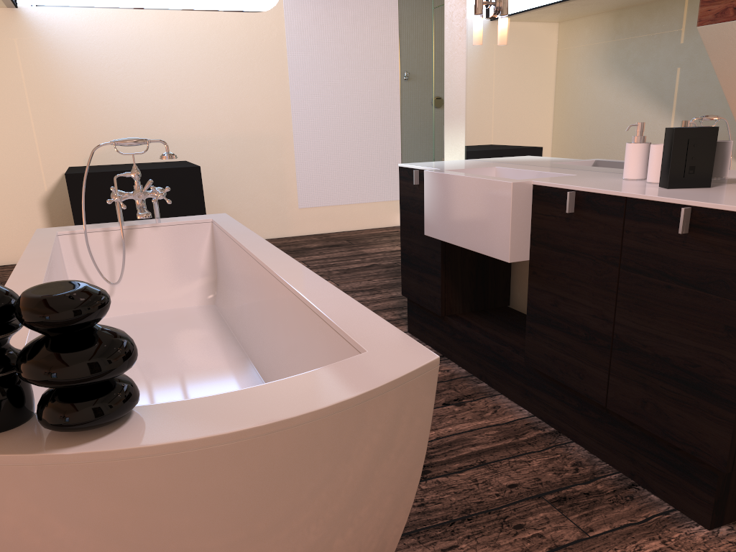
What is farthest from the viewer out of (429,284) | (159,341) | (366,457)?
(429,284)

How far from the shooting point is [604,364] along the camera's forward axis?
1.89 metres

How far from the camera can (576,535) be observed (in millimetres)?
1687

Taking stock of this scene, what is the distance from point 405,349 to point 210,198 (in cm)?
481

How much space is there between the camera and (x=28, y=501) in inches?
34.9

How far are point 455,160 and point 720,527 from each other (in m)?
1.96

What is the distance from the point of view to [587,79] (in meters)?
2.29

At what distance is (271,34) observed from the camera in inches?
217

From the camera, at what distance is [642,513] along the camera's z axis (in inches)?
69.3

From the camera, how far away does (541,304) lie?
2.13 meters

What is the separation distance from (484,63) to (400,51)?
3.31 m

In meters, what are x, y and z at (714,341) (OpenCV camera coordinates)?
(0.83, 0.09, 1.52)

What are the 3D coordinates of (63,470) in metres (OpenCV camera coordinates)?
(-0.41, 0.23, 0.86)

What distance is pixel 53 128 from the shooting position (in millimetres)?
5040

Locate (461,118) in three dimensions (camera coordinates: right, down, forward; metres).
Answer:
(0.46, -0.90, 3.13)

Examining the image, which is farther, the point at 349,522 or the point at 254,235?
the point at 254,235

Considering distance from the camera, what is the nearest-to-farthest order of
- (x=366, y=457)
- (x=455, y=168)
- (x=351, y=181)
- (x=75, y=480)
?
(x=75, y=480) < (x=366, y=457) < (x=455, y=168) < (x=351, y=181)

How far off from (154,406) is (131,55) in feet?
16.2

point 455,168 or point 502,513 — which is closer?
point 502,513

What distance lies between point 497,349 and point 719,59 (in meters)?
1.22

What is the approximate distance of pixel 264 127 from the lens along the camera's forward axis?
5.67m

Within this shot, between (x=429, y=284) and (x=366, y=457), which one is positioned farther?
(x=429, y=284)

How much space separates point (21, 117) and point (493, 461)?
15.3 ft
